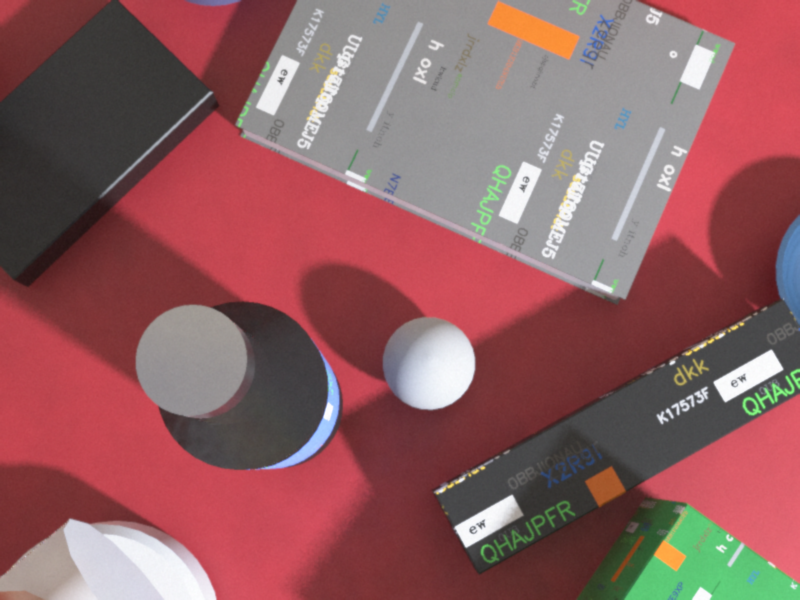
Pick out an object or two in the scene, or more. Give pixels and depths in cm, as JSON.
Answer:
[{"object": "bottle", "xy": [240, 385], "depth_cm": 29.0}, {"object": "book", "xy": [498, 118], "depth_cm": 52.1}]

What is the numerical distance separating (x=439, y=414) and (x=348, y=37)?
0.621 ft

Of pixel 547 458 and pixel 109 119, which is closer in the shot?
pixel 547 458

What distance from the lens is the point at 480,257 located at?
53.0cm

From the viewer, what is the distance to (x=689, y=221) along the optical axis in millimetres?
533

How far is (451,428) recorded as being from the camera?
0.517 metres

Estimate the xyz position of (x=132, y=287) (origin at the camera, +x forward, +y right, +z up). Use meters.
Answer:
(0.527, -0.131, 0.006)

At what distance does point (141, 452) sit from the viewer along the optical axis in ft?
1.689

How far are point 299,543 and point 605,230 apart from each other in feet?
0.683

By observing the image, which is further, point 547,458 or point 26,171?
point 26,171

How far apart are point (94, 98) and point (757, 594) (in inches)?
14.68

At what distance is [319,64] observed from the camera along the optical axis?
52.5cm

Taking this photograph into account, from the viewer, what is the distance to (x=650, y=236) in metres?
0.512

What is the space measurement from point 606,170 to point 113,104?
240mm

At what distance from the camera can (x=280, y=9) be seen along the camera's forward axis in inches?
21.59

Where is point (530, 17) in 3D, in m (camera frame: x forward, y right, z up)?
(0.529, 0.064, 0.139)

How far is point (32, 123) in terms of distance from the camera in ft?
1.694
